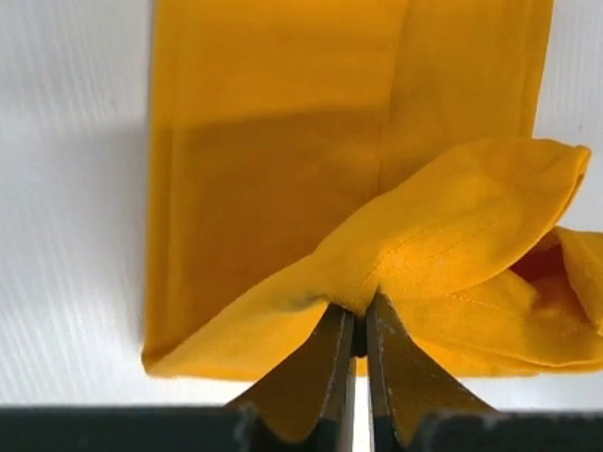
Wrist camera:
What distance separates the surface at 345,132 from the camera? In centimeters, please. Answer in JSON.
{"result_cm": 27.6}
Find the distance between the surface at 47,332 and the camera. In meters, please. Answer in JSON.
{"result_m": 0.266}
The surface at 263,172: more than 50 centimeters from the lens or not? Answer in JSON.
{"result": false}
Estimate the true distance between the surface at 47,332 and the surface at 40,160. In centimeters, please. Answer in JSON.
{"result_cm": 7.7}
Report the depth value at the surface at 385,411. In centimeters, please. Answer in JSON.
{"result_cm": 7.5}
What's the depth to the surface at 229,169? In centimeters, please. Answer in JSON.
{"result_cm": 26.4}
